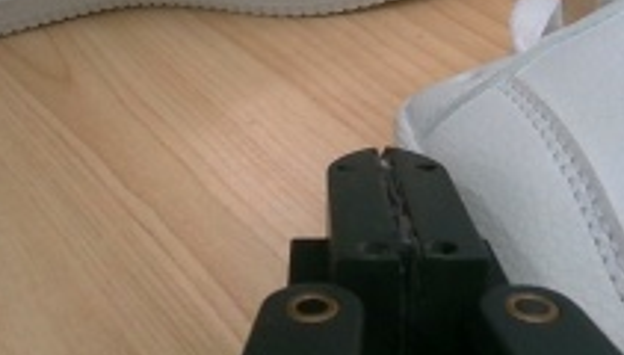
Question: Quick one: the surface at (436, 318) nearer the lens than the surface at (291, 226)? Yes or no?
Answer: Yes.

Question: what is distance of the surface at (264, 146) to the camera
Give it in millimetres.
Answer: 216 mm.

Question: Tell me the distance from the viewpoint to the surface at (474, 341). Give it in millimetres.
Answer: 73 mm.

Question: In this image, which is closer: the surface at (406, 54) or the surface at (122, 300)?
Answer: The surface at (122, 300).

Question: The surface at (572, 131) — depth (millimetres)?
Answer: 128 mm.

